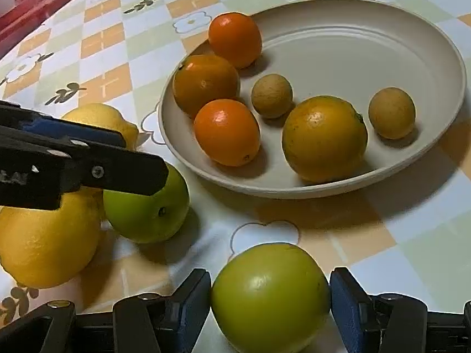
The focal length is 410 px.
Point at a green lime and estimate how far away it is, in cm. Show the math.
Pixel: (268, 293)
Edges: (220, 327), (324, 275)
Apparent span = √((324 − 220)² + (327 − 275)²) = 116 px
Physical span ≈ 4.0 cm
Distance from the camera = focal length × physical span ÷ apparent span = 410 × 4.0 ÷ 116 = 14.1 cm
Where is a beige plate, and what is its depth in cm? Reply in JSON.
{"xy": [349, 49], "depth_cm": 29.0}
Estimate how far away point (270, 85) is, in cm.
24.7
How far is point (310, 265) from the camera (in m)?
0.142
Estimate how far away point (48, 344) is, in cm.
6.8
